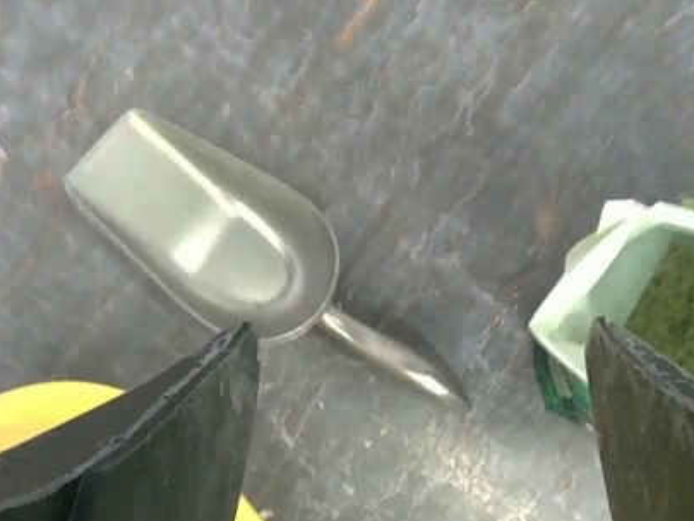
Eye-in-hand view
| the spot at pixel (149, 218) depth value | 42.4 cm. |
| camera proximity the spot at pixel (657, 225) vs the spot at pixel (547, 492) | The spot at pixel (657, 225). |
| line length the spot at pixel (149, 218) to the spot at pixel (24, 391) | 13.7 cm. |
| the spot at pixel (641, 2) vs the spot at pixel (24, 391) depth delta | 17.4 cm. |
